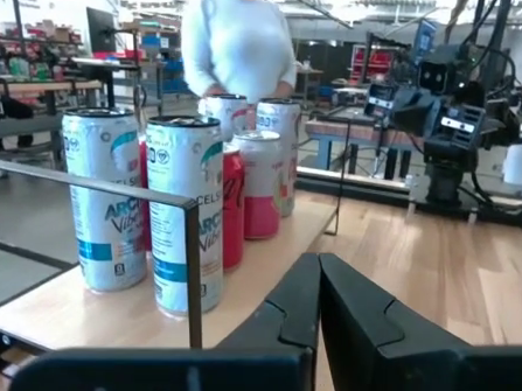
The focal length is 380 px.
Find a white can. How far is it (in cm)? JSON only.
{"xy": [99, 130], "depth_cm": 28.6}
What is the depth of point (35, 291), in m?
0.329
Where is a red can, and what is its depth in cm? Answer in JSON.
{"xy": [231, 176], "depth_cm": 34.5}
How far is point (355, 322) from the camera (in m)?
0.069
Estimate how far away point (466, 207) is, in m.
0.695
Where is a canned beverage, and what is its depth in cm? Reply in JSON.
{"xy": [227, 106], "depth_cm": 49.8}
